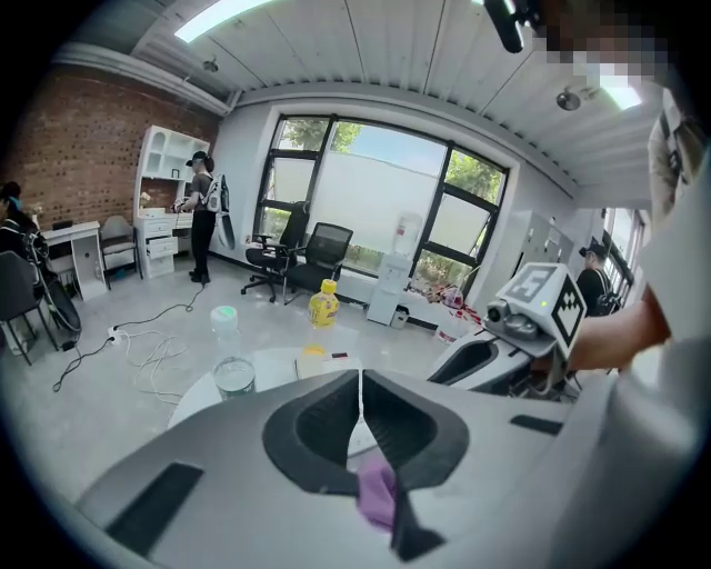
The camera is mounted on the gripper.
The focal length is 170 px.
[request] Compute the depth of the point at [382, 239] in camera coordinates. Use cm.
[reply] Around 233.0 cm.
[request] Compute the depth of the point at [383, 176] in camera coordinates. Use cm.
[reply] Around 207.0 cm.
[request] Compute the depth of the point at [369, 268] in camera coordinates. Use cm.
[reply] Around 248.5 cm.
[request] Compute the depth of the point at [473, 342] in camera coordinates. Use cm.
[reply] Around 17.0 cm.
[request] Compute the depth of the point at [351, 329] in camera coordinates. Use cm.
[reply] Around 178.9 cm.
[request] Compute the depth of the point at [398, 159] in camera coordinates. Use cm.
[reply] Around 196.9 cm.
